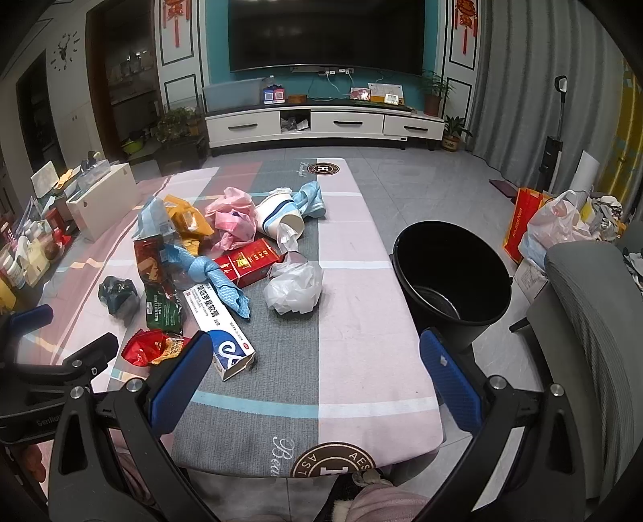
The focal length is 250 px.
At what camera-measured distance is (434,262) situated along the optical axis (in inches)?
18.80

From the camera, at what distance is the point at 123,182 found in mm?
446

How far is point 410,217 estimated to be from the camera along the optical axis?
3.920 ft

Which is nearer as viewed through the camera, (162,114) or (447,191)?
(447,191)

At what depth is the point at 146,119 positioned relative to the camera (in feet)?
8.149

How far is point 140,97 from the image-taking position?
2.136m

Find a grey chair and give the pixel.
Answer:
(595, 321)

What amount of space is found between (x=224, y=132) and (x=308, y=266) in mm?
1883

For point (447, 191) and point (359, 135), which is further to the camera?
point (359, 135)

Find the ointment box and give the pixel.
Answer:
[219,325]

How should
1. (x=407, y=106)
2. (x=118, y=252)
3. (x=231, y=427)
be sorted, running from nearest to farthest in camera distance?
(x=231, y=427)
(x=118, y=252)
(x=407, y=106)

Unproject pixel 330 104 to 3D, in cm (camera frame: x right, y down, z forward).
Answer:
(9.5, -122.2, 165.4)

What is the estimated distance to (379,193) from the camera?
1.366m

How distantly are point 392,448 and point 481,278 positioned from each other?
1.182ft

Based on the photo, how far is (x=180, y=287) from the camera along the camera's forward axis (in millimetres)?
305

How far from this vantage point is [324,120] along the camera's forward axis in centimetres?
172.5

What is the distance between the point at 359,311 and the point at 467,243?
0.278 m

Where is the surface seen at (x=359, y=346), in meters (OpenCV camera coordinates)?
(0.046, 0.098, 0.270)

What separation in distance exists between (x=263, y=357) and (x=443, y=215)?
1270 mm

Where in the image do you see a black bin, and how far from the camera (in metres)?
(450,273), 0.472 metres
